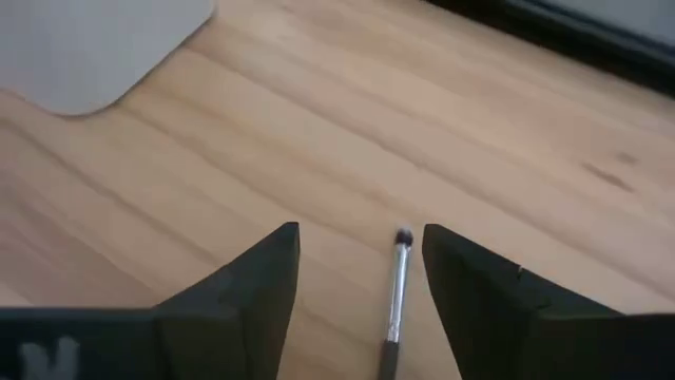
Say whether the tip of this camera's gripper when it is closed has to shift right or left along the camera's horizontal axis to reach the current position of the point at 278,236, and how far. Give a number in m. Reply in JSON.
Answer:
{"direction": "left", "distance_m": 0.026}

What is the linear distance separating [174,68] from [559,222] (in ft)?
0.733

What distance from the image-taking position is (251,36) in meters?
0.215

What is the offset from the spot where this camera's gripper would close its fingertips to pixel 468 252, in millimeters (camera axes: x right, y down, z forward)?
(21, -4, -28)

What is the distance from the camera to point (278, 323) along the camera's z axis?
0.083 meters

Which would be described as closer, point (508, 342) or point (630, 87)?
point (508, 342)

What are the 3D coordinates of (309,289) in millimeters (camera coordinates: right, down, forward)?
(-10, 41, 142)

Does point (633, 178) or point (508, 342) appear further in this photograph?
point (633, 178)

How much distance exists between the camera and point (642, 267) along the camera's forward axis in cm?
15.5

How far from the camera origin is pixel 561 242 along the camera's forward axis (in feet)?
0.522

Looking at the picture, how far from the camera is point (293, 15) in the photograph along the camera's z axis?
228 mm

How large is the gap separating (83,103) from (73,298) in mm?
99

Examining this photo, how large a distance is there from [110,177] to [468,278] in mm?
164

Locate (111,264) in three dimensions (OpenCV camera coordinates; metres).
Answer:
(-0.094, 0.031, 0.143)

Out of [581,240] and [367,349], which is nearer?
[367,349]

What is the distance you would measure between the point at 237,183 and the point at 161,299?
2.35 inches

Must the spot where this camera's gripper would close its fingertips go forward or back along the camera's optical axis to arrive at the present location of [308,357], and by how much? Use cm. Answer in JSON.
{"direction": "forward", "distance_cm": 2.1}

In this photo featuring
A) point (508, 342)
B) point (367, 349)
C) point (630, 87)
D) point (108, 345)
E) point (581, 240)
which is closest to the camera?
point (108, 345)

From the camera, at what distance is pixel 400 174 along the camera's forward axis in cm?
17.2

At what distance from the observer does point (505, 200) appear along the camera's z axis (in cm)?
16.8

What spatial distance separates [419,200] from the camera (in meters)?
0.166

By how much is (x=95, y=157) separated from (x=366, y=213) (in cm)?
13.6

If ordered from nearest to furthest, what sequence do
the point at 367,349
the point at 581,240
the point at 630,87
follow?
the point at 367,349 < the point at 581,240 < the point at 630,87

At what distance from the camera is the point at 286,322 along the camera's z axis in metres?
0.091

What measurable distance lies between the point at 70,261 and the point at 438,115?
19.1 centimetres

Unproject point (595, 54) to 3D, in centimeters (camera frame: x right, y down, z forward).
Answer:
(16.6, -8.8, 21.5)

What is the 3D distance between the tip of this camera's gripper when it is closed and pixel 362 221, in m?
0.050
